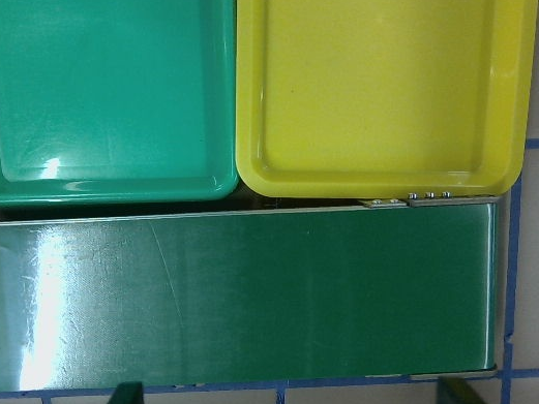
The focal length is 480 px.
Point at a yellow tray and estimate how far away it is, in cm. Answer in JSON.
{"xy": [384, 80], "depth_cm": 45.5}
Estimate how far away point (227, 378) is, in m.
0.424
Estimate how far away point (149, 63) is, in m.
0.451
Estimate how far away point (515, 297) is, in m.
0.489
